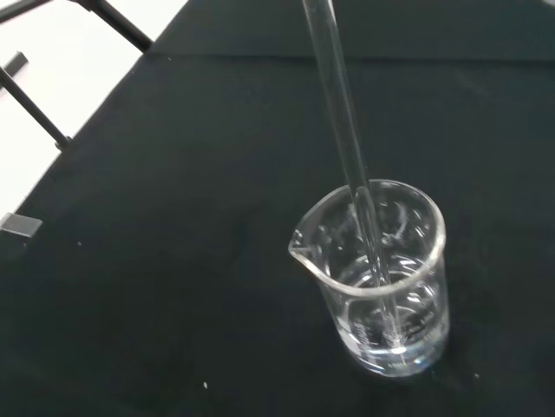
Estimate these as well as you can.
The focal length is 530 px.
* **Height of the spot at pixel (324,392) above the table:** 0.0cm.
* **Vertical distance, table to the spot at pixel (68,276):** 0.0cm.
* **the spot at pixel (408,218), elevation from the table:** 7.6cm.
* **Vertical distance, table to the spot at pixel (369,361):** 1.8cm.
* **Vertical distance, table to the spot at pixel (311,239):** 8.6cm.
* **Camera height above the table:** 29.9cm.
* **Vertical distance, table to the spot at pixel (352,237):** 6.1cm.
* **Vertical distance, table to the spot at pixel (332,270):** 5.5cm.
